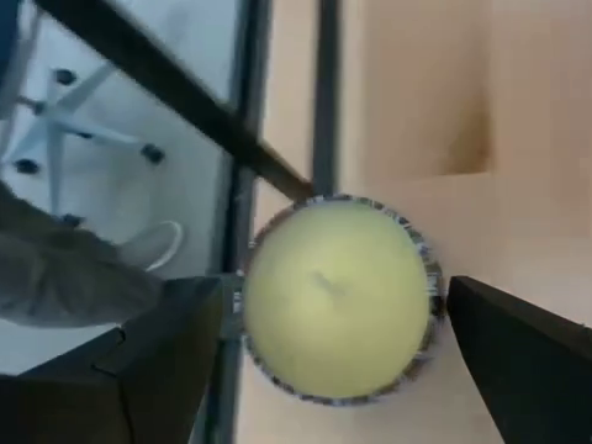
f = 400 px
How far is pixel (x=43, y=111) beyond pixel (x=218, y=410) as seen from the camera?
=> 1128 mm
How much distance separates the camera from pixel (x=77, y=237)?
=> 986 mm
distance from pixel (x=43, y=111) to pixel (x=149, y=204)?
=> 456 mm
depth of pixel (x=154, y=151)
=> 1294 mm
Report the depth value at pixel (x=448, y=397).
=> 126 mm
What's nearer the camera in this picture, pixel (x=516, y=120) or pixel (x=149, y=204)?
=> pixel (x=516, y=120)
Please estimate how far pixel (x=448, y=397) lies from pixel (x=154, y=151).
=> 1303 mm
